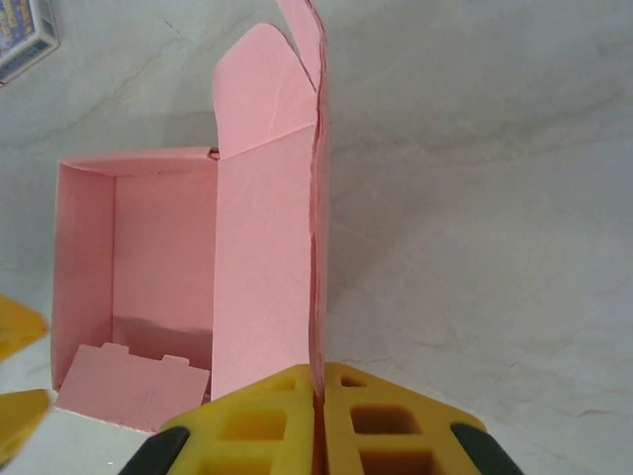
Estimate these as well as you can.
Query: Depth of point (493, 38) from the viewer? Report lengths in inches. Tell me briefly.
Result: Relative to the camera, point (493, 38) sits at a depth of 8.0 inches.
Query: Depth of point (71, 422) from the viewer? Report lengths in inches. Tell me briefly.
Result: Relative to the camera, point (71, 422) sits at a depth of 11.4 inches.
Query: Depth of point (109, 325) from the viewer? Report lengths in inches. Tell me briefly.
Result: Relative to the camera, point (109, 325) sits at a depth of 10.6 inches.
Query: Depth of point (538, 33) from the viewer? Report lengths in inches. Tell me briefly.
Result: Relative to the camera, point (538, 33) sits at a depth of 7.7 inches.
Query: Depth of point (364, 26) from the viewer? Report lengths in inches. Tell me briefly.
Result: Relative to the camera, point (364, 26) sits at a depth of 9.0 inches.
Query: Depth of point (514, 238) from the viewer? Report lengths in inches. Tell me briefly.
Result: Relative to the camera, point (514, 238) sits at a depth of 7.6 inches.
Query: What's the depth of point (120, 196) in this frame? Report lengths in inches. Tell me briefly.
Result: The estimated depth of point (120, 196) from the camera is 10.7 inches.
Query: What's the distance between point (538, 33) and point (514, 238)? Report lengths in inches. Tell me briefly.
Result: The actual distance between point (538, 33) and point (514, 238) is close to 4.1 inches.
